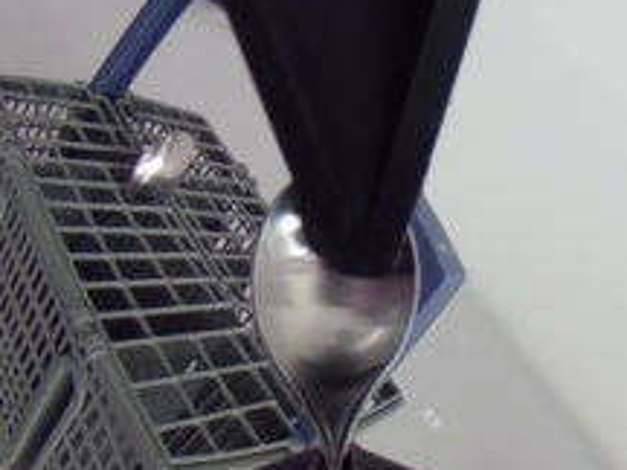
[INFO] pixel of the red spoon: No red spoon in this image
